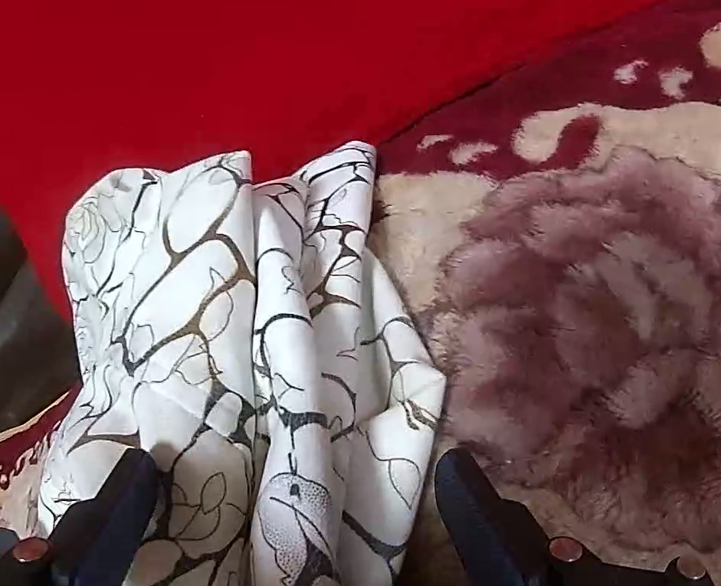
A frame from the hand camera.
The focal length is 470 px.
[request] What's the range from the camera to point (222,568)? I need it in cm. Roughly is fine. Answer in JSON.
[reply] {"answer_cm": 10}
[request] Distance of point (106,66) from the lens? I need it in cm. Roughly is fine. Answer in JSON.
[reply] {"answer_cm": 32}
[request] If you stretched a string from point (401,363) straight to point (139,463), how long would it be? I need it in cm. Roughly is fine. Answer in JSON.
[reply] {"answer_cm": 8}
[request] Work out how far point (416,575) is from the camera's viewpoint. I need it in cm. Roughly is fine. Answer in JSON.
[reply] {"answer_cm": 11}
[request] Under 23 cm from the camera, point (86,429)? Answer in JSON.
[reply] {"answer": true}
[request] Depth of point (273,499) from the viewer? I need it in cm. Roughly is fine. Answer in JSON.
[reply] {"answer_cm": 10}
